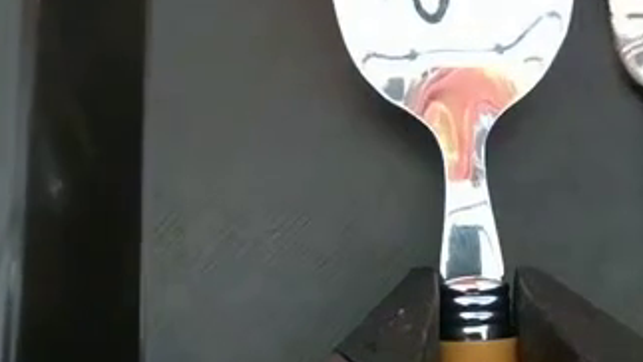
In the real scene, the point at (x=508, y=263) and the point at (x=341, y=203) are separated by 4 cm, point to point.
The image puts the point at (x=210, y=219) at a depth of 13 cm.
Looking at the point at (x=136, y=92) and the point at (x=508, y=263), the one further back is the point at (x=136, y=92).
